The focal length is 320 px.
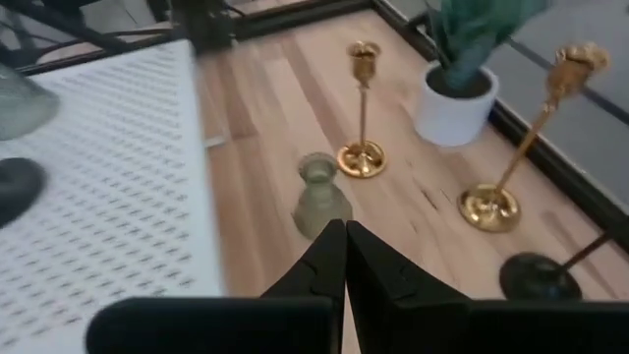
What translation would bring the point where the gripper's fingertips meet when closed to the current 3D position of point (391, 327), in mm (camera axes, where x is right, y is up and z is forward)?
(3, -9, -51)

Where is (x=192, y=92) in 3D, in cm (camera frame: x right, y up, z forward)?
(-11.6, 8.1, 30.0)

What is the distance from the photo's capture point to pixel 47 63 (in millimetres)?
650

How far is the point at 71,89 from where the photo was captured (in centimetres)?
32.6

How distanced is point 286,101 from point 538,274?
409 millimetres

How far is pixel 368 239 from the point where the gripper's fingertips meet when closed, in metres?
0.024

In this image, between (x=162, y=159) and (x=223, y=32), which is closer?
(x=162, y=159)

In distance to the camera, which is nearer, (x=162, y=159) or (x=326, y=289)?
(x=326, y=289)

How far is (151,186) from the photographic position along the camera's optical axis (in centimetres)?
23.4

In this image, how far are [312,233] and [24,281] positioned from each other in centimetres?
24.4

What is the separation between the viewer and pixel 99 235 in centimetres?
21.1

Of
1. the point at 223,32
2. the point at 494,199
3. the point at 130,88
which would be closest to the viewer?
the point at 130,88

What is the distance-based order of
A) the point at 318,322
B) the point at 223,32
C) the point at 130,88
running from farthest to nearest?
the point at 223,32, the point at 130,88, the point at 318,322

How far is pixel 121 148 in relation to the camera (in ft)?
0.861

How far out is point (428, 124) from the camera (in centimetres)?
42.8

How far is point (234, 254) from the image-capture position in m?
0.364

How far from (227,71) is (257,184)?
0.946ft

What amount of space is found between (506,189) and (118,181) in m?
0.408

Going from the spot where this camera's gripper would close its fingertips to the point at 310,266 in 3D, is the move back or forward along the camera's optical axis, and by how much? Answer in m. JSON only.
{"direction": "back", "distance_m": 0.039}

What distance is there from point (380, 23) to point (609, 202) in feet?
1.661

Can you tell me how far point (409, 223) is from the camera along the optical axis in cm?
36.9

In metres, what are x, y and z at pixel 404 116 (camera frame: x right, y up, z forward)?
(0.135, 0.094, 0.481)

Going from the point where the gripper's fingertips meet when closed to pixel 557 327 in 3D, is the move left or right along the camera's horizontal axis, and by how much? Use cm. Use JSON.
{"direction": "right", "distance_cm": 1.6}

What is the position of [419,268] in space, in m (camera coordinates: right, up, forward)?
(0.023, -0.019, 0.069)

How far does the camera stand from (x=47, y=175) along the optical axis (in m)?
0.252

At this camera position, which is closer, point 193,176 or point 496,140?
point 193,176
